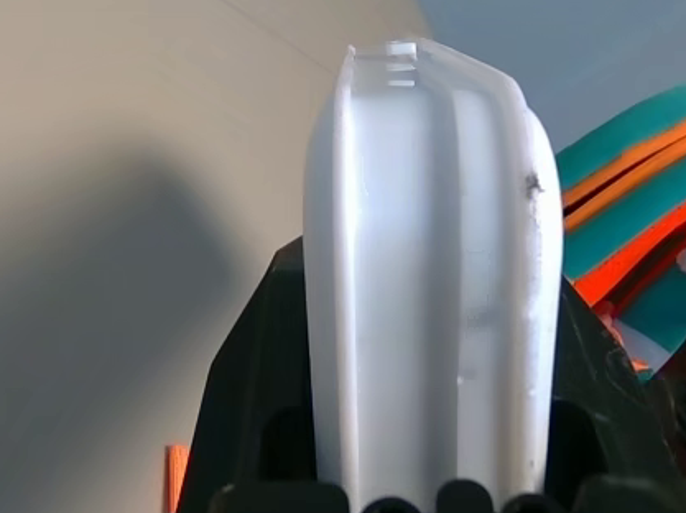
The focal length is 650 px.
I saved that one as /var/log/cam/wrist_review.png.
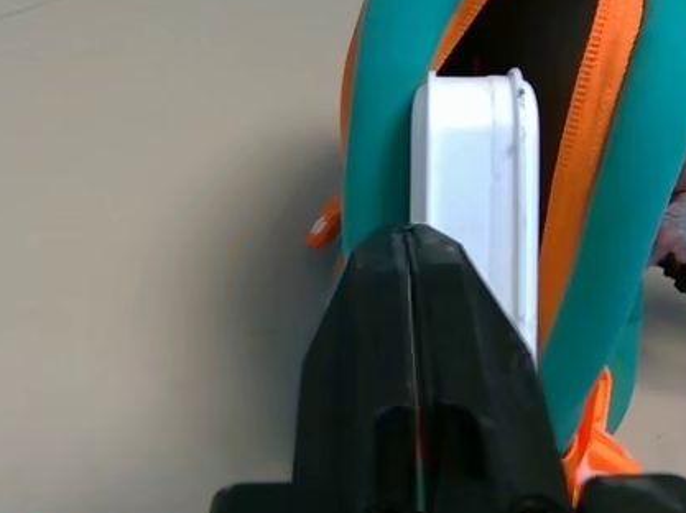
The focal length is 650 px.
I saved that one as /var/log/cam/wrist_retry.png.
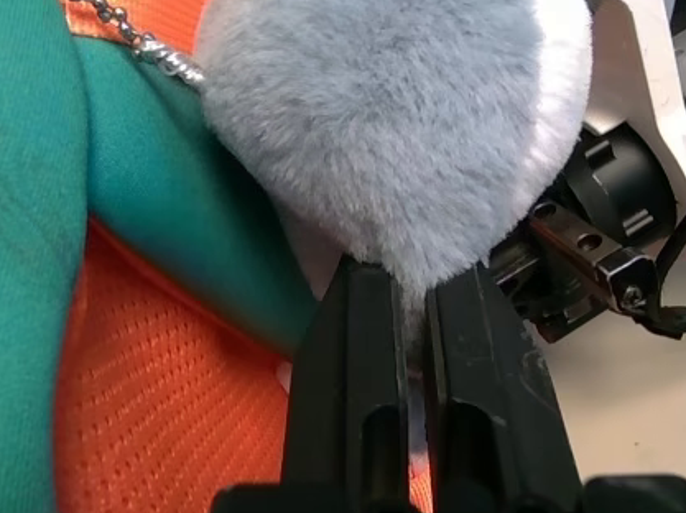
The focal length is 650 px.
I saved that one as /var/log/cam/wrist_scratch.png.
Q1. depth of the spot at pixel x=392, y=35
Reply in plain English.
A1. Along the camera's viewing axis, the spot at pixel x=392, y=35 is 8.8 cm out.

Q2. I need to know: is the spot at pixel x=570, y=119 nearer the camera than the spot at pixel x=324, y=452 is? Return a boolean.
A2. false

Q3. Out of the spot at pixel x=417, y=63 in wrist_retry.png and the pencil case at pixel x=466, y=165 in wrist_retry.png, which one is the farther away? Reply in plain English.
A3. Of the spot at pixel x=417, y=63 in wrist_retry.png and the pencil case at pixel x=466, y=165 in wrist_retry.png, the more distant from the viewpoint is the spot at pixel x=417, y=63 in wrist_retry.png.

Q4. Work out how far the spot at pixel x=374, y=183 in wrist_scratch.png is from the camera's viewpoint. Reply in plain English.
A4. The z-distance from the camera to the spot at pixel x=374, y=183 in wrist_scratch.png is 9.1 cm.

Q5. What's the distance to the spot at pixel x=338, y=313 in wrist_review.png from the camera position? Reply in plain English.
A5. The distance between the lens and the spot at pixel x=338, y=313 in wrist_review.png is 7.3 cm.

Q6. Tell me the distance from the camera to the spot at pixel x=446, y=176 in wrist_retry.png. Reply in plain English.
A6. The scene depth at the spot at pixel x=446, y=176 in wrist_retry.png is 13.7 cm.

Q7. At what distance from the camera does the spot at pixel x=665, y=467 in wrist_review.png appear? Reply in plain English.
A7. In camera coordinates, the spot at pixel x=665, y=467 in wrist_review.png has a depth of 6.6 cm.

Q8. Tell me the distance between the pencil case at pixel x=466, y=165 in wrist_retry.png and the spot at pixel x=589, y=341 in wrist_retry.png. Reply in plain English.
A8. As the crow flies, the pencil case at pixel x=466, y=165 in wrist_retry.png to the spot at pixel x=589, y=341 in wrist_retry.png is 7.1 cm.

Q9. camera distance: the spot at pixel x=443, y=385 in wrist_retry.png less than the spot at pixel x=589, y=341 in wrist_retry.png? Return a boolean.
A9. true

